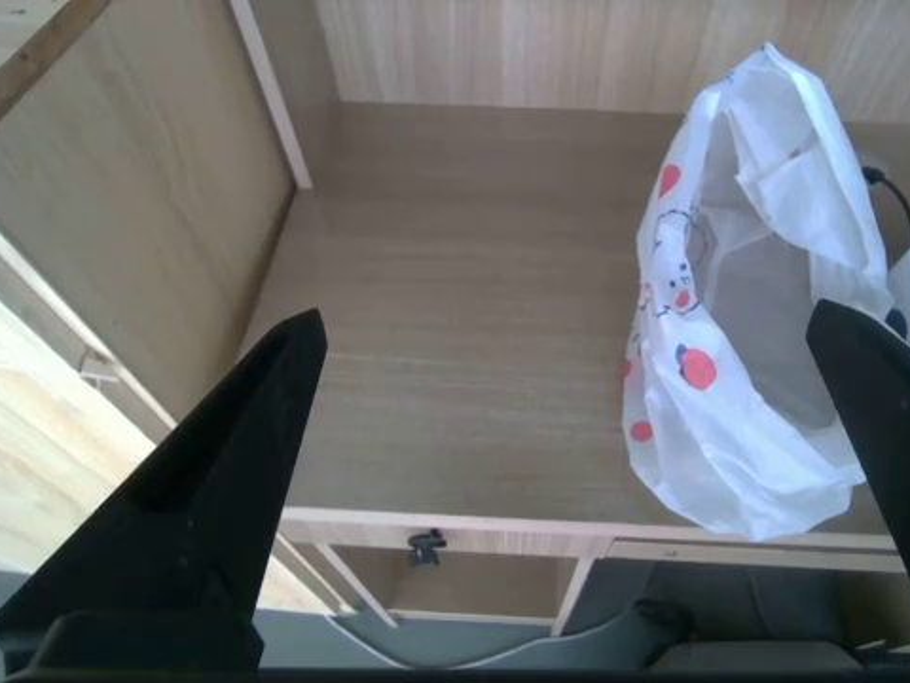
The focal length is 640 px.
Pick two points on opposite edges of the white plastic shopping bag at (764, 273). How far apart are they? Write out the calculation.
Actual size ≈ 33.1 cm
Edge pixels: (738, 532), (786, 60)
Size in the image = √((786 - 738)² + (532 - 60)²) = 474 px
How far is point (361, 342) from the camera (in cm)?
53.6
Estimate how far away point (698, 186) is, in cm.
42.1
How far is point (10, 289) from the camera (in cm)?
33.6
